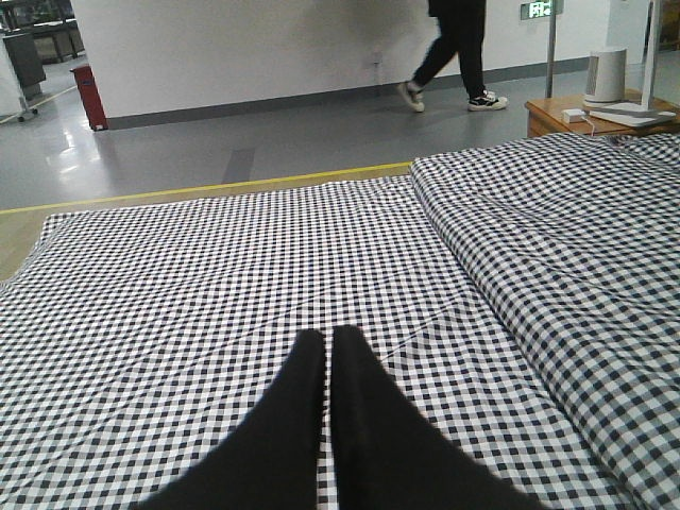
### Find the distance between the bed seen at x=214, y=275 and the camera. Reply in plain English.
It's about 109.2 cm away.

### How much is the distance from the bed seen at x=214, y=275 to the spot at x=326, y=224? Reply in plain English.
Around 30.5 cm, point to point.

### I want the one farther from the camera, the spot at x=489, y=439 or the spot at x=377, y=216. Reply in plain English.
The spot at x=377, y=216.

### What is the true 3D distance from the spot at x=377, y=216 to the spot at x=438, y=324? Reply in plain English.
approx 45.1 cm

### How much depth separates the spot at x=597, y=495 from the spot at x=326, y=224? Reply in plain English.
About 69.6 cm.

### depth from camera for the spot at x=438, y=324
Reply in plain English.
The depth is 85.2 cm.

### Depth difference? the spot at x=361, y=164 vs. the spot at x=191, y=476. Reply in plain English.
by 311.6 cm

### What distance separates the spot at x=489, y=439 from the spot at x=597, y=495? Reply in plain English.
I get 12.4 cm.

